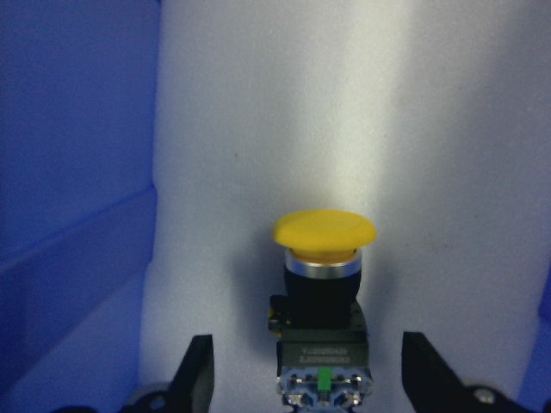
vertical distance from gripper axis to the yellow mushroom-cap button @ (320, 236) (end-effector frame)?
(a) 0.05 m up (b) 0.05 m down
Answer:
a
